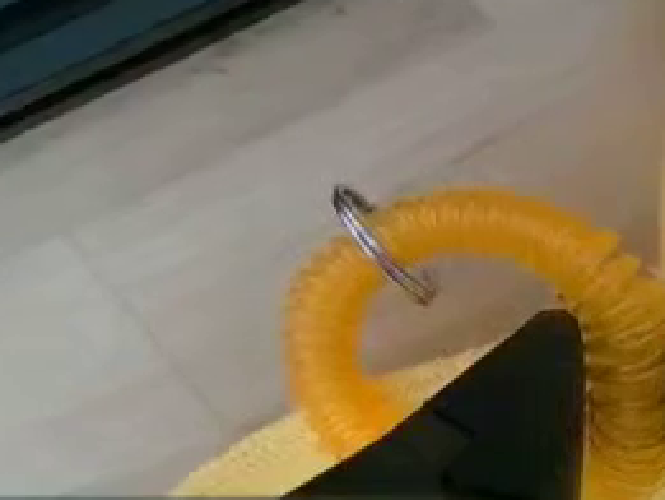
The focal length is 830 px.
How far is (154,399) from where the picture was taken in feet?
0.45

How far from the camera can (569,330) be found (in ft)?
0.30

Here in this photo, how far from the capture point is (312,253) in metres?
0.13

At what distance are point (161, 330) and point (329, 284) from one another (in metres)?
0.03

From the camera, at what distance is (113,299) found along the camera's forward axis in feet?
0.45

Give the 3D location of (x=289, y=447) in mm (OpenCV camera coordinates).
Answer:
(-5, 28, 121)

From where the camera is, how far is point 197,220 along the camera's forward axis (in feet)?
0.44

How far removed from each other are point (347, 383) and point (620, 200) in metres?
0.05

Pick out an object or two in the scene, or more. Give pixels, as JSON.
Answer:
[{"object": "orange coil ring", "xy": [467, 312]}]

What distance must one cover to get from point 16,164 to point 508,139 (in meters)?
0.07

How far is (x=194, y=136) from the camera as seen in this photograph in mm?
132

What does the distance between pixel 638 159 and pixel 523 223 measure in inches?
1.09

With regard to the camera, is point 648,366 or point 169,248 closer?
point 648,366

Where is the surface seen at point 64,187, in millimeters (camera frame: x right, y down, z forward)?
(-39, -10, 137)

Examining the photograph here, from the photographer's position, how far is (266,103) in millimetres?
130

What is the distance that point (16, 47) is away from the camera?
129mm

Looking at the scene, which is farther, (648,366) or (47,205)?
(47,205)
